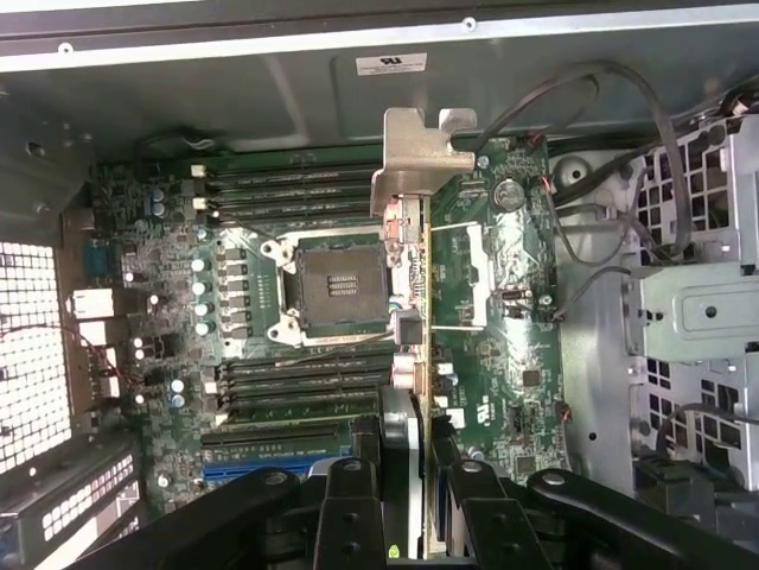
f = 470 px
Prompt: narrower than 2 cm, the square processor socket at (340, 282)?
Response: nope

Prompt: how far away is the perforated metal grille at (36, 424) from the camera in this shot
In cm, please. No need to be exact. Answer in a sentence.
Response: The distance from the camera to the perforated metal grille at (36, 424) comes out to 24 cm.

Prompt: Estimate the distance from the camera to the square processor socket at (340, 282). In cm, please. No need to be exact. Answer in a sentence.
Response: The estimated depth of the square processor socket at (340, 282) from the camera is 31 cm.

